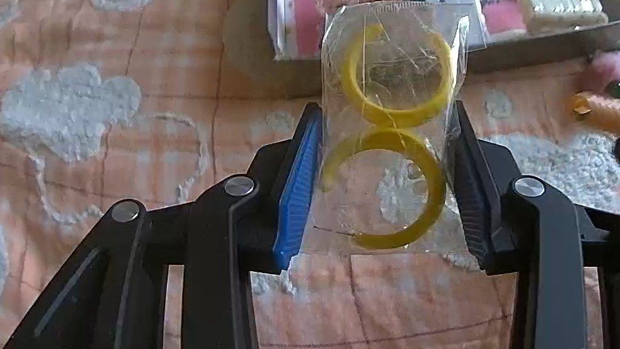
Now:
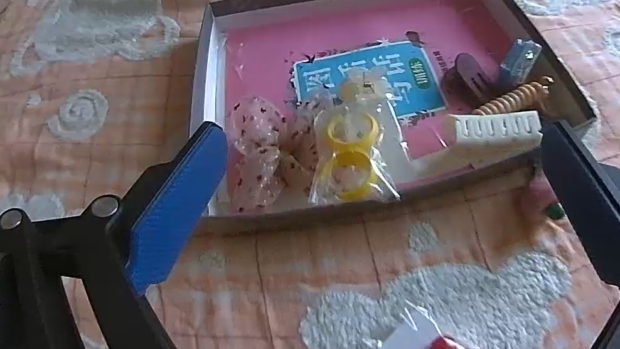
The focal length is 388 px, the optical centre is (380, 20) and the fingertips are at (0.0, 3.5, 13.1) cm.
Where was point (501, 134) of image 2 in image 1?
[571, 11]
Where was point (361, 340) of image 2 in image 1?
[443, 204]
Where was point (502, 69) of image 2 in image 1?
out of view
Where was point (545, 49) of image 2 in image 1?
out of view
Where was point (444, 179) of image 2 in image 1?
[524, 40]
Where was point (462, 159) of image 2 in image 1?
[537, 32]
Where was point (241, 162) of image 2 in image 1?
[322, 24]
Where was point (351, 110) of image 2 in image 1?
out of view
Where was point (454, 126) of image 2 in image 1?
[530, 1]
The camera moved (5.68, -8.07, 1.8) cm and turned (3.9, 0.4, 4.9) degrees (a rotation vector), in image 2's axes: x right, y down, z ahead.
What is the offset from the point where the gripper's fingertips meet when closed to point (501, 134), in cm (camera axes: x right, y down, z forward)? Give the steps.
In image 1: (571, 11)
Lens distortion: too large to triangulate
Estimated depth ≈ 25.8 cm
Right of the camera ≈ 8.6 cm
Down from the camera ≈ 8.1 cm
Offset = (right, down, depth) - fingertips = (8.6, 8.1, 25.8) - (0.0, 3.5, 13.1) = (8.6, 4.6, 12.7) cm
Is that point where the fingertips would close? no
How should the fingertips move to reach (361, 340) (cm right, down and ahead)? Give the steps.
In image 1: (443, 204)
Lens distortion: too large to triangulate
Estimated depth ≈ 18.1 cm
Right of the camera ≈ -1.2 cm
Down from the camera ≈ 20.1 cm
Offset = (right, down, depth) - fingertips = (-1.2, 20.1, 18.1) - (0.0, 3.5, 13.1) = (-1.2, 16.6, 5.0) cm
Is that point where the fingertips would close? no
